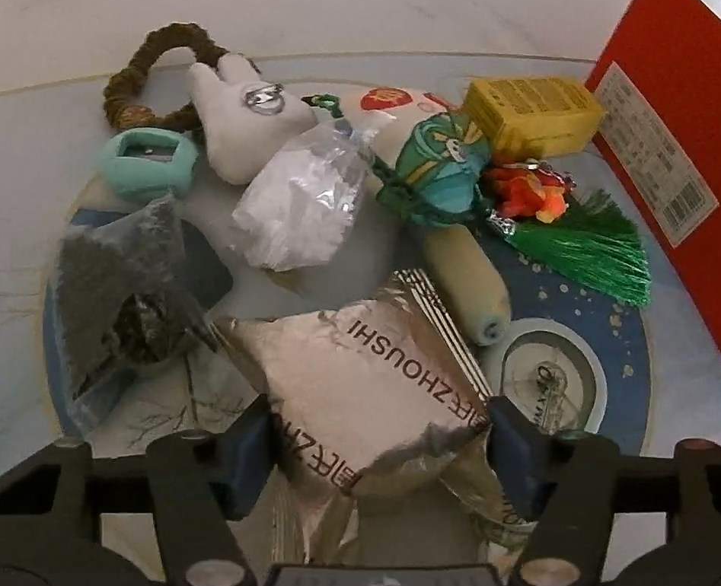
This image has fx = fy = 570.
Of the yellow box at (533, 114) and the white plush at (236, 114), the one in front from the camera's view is the white plush.
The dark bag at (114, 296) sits 16.2 cm from the camera.
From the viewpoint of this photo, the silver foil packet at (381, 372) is 14.5 cm away.
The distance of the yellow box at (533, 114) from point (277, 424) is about 18.9 cm.
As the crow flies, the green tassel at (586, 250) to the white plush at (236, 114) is 16.3 cm.
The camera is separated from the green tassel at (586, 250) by 24.5 cm.
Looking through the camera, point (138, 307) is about 16.2 cm away.
